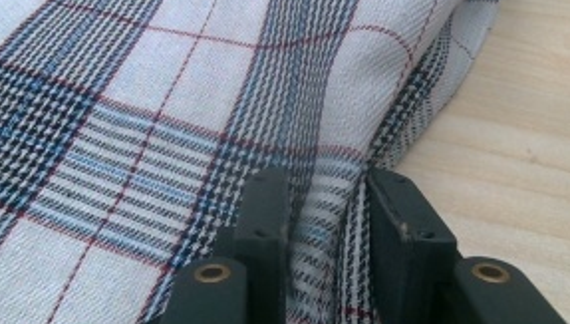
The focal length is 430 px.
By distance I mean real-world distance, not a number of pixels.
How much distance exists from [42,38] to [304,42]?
0.264ft

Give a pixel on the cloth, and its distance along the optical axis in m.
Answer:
(112, 86), 0.112 m

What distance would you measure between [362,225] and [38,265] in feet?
0.222

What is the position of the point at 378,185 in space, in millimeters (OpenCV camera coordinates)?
(17, 4, 80)

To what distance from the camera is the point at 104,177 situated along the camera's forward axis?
99mm

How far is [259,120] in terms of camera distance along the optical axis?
0.328 feet

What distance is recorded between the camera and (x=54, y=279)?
0.289 feet

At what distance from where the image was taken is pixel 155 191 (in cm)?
9.7

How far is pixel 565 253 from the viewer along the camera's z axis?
10.8 centimetres

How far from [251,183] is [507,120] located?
8.5 cm

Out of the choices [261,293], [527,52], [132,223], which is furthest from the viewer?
[527,52]

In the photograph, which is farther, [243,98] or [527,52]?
[527,52]

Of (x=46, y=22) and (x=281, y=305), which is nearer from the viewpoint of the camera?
(x=281, y=305)

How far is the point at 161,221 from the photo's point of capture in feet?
0.307

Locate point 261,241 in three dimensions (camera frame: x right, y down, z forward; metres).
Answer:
(-0.004, 0.012, 0.066)

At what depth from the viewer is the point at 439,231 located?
0.067 meters

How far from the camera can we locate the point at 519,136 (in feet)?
0.409

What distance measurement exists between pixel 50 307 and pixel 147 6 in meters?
0.087
